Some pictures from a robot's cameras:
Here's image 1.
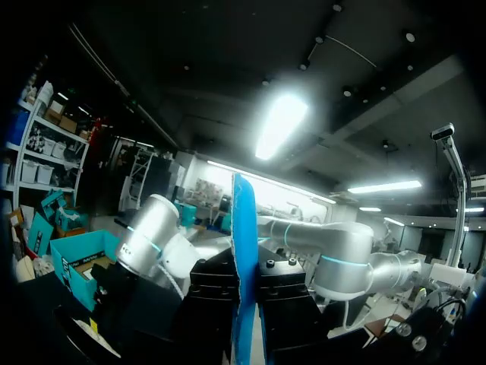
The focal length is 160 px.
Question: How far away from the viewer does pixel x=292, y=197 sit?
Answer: 19.7 feet

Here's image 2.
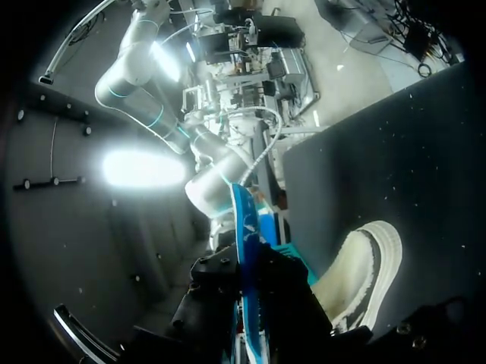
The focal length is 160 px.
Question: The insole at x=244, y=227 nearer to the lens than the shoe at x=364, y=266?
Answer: Yes

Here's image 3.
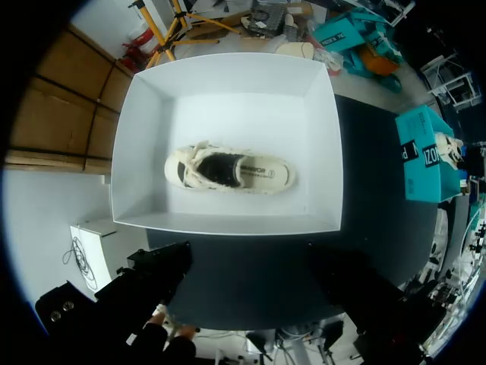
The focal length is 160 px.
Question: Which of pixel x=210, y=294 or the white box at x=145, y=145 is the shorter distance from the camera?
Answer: The white box at x=145, y=145

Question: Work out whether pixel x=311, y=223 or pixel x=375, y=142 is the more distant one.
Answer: Pixel x=375, y=142

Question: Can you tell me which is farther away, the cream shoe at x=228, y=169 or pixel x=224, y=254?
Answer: Pixel x=224, y=254

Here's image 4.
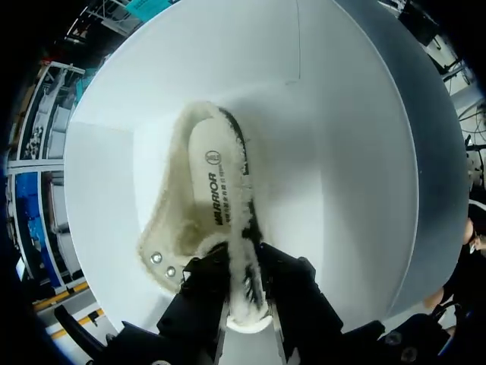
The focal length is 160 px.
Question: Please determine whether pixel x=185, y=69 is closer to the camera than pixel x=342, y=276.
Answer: Yes

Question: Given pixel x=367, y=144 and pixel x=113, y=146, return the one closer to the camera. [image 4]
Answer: Pixel x=367, y=144

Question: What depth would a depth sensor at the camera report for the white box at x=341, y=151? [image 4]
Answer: 0.5 feet

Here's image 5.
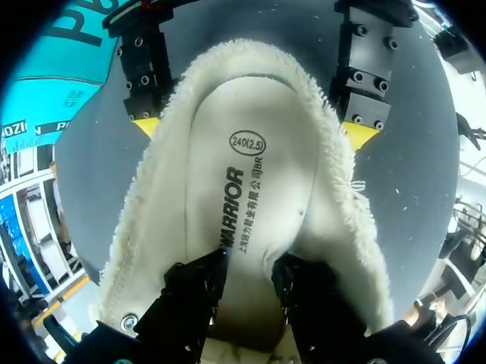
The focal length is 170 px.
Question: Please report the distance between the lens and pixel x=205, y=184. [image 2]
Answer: 1.2 feet

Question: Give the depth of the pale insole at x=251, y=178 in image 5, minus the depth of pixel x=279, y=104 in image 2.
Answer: -9.1 feet

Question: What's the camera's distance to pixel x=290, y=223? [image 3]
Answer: 0.9 feet

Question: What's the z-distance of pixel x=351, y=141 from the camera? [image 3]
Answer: 1.1 feet

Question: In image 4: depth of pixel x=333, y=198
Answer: 0.5 feet

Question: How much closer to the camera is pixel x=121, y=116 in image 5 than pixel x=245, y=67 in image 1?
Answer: 6.4 feet

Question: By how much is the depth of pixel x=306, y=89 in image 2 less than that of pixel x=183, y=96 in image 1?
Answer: 5.4 feet

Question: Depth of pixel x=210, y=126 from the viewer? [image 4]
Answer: 0.3 feet

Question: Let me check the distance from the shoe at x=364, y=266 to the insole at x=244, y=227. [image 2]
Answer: 0.5 feet

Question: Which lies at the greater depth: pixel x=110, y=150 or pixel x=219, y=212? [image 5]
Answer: Pixel x=110, y=150

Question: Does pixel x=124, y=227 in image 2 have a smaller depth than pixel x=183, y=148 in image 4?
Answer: No

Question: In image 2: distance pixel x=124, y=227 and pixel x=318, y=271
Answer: 10.1 feet

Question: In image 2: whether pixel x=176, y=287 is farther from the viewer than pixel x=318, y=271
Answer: Yes

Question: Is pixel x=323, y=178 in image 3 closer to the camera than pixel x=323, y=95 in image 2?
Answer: Yes

